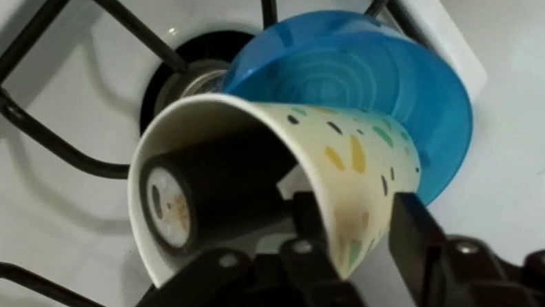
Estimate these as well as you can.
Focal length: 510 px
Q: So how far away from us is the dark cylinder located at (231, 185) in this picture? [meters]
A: 0.175
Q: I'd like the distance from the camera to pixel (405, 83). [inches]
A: 8.6
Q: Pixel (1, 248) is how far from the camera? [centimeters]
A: 24.8
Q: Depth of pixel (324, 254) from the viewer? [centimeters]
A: 12.4
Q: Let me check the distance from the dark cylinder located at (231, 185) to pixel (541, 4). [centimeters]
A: 36.1
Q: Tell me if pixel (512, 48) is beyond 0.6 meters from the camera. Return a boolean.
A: false
